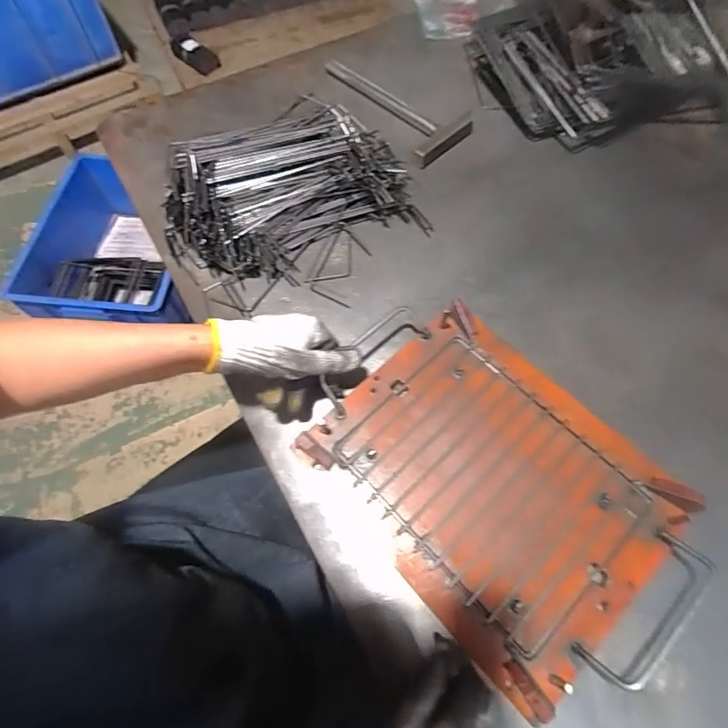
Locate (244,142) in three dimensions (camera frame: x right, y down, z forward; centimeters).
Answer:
(-15.6, -28.8, 58.2)

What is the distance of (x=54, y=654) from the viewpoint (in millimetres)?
225

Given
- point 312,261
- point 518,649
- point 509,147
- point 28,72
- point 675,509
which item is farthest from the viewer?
point 28,72

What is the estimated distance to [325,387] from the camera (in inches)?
17.83

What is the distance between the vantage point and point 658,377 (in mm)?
476

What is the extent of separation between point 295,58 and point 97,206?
1.007m

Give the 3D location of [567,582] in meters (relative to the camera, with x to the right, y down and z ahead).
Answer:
(0.178, 0.191, 0.390)

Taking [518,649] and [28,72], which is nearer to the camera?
[518,649]

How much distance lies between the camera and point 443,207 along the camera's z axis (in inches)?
23.44

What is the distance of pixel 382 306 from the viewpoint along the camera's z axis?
0.525 meters

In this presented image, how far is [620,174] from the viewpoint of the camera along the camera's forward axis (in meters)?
0.607

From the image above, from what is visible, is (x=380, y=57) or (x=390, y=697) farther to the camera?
(x=380, y=57)

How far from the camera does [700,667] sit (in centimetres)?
37.0

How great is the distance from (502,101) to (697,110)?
11.38 inches

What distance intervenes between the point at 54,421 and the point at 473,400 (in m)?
1.189

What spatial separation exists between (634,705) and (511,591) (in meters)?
0.122

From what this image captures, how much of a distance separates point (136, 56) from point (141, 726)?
2.397 m

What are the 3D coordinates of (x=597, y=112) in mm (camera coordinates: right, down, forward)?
(321, -347, 615)

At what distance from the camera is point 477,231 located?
0.576 meters

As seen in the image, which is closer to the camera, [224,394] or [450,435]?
[450,435]

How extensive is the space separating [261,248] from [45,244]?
1289 mm

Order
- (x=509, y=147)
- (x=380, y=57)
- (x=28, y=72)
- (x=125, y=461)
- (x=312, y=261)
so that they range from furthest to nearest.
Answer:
(x=28, y=72) → (x=125, y=461) → (x=380, y=57) → (x=509, y=147) → (x=312, y=261)

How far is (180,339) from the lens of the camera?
14.95 inches
